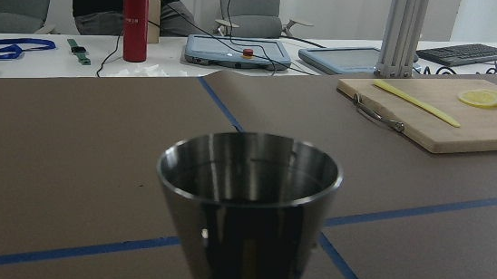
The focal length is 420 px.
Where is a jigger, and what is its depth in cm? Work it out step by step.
Location: (249, 206)
Endpoints: (170, 213), (326, 213)
Apparent size = 326 - 170 = 156 px
Actual size ≈ 6.7 cm
Depth = focal length × actual size / apparent size = 420 × 6.7 / 156 = 18.0 cm
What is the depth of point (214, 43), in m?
1.272
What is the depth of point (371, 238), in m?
0.373
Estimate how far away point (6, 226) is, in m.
0.346
